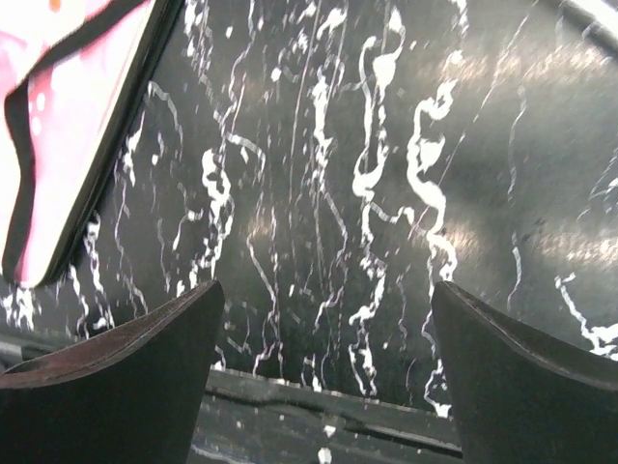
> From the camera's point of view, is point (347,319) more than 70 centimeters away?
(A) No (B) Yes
A
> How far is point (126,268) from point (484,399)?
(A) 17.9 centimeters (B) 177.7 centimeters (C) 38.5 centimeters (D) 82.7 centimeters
C
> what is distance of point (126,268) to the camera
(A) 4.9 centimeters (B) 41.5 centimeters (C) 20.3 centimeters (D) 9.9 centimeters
B
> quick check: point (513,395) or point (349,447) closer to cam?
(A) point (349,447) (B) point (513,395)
B
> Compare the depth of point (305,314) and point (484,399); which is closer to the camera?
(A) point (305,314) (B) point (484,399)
B
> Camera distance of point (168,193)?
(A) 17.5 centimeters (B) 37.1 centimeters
B
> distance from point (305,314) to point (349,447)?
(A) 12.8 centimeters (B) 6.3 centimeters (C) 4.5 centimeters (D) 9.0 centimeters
A
